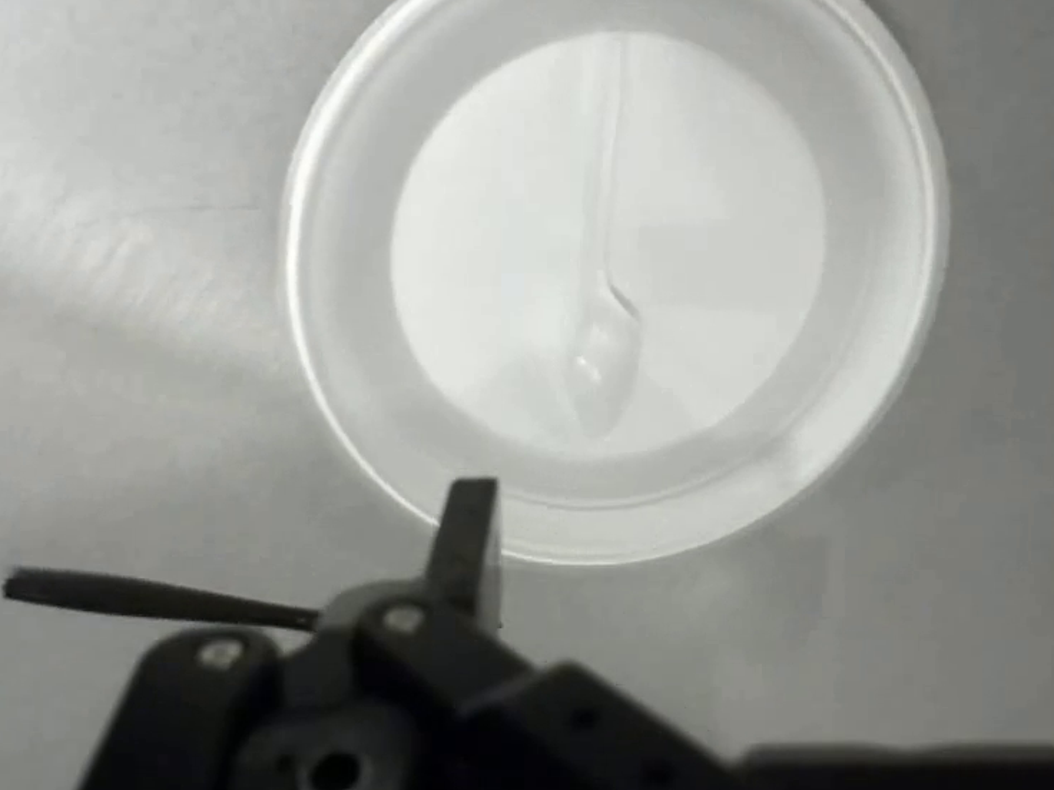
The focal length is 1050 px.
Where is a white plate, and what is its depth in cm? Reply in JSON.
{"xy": [776, 259], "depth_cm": 37.3}
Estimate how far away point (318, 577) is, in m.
0.392
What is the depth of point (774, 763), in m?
0.095
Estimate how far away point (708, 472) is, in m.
0.389
